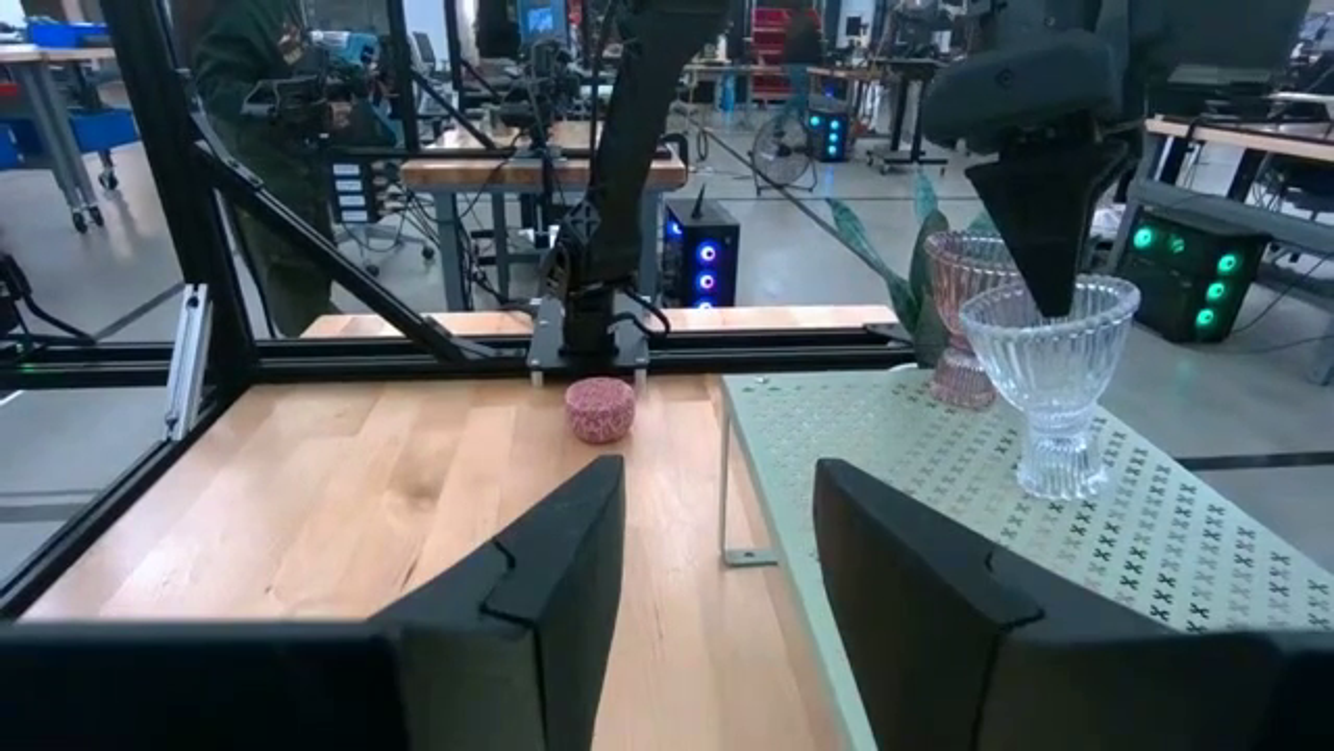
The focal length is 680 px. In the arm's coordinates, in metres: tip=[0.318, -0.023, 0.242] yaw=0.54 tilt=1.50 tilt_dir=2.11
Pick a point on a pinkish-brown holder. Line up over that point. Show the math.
Pinkish-brown holder: pixel (964, 313)
Where the gripper would land: below the image
Error right in the image ≈ 0.135 m
Error up in the image ≈ 0.222 m
Image right, in the arm's axes = (cos(yaw), sin(yaw)) = (cos(0.54), sin(0.54)) = (0.858, 0.514)
Image up, in the arm's axes = (-sin(yaw), cos(yaw)) = (-0.514, 0.858)
Move = error right × image right + error up × image up = 0.135 × (0.858, 0.514) + 0.222 × (-0.514, 0.858) = (0.002, 0.260) m
Target = tip + move = (0.318, -0.023) + (0.002, 0.260) = (0.320, 0.237) m
Distance to move = √(0.002² + 0.260²) = 0.260 m
Already lined up (within 0.02 m)? 0.260 ≥ 0.02, so no
